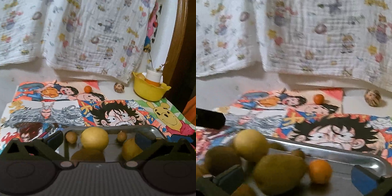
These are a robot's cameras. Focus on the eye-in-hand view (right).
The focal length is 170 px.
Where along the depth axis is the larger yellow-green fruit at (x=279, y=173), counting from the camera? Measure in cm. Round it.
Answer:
18 centimeters.
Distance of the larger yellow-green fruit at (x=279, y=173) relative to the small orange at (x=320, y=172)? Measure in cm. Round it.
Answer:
6 centimeters.
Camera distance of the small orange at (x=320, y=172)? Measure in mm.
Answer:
204 millimeters.
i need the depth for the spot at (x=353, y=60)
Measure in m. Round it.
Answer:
0.48 meters.
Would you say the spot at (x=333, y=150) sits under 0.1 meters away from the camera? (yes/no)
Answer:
No.
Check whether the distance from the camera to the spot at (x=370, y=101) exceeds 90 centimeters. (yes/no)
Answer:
No.
